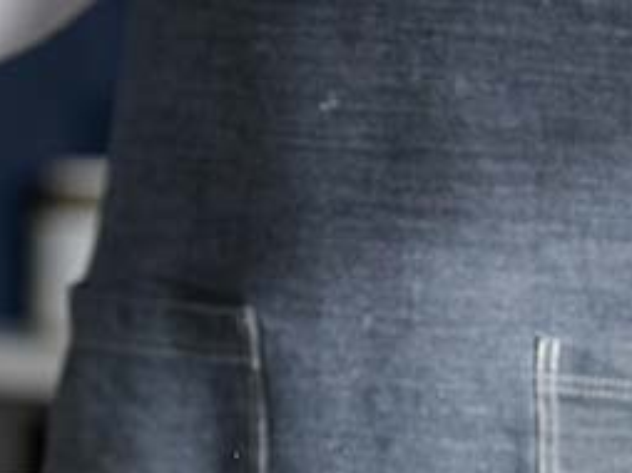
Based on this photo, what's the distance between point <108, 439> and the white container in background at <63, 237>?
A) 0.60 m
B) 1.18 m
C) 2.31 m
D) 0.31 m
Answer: B
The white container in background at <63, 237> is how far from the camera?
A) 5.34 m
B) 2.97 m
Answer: B
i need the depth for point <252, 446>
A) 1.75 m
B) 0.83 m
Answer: A
